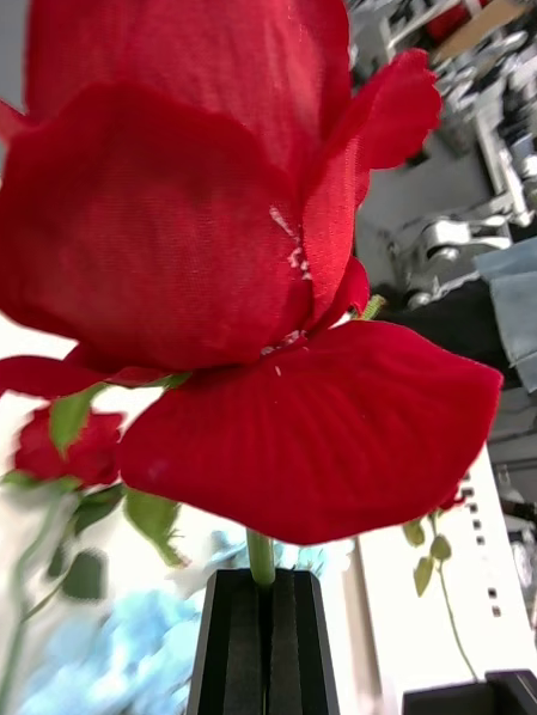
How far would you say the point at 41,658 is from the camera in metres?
0.330

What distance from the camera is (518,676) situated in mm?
303

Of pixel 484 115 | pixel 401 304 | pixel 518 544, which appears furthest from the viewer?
pixel 484 115

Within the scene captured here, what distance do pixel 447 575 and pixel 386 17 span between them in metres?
2.530

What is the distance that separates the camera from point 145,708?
0.265 metres

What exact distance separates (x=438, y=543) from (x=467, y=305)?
0.771 meters

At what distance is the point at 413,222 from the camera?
11.323 feet

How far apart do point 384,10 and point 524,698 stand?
107.43 inches

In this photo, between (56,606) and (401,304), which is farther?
(401,304)

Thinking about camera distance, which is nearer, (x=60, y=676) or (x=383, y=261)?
(x=60, y=676)

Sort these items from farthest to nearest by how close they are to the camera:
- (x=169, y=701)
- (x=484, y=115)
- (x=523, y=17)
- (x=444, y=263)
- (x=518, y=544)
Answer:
(x=484, y=115) > (x=523, y=17) > (x=444, y=263) > (x=518, y=544) > (x=169, y=701)

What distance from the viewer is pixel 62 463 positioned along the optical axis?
1.068 feet

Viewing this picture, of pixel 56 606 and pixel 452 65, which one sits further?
pixel 452 65

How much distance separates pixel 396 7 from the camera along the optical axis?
2.191m

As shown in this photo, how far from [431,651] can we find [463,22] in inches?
163.11

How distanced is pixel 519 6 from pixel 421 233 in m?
2.189

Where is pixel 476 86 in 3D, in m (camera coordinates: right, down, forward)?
(1.513, -1.975, 3.349)

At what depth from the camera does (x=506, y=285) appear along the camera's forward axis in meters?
1.208

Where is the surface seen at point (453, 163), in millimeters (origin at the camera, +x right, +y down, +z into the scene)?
(1967, -2068, 4920)

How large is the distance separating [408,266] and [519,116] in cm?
77.6

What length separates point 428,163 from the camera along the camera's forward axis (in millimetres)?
4215

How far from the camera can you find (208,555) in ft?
1.496

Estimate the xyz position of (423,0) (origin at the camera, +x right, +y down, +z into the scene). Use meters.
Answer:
(0.730, -1.679, 2.150)
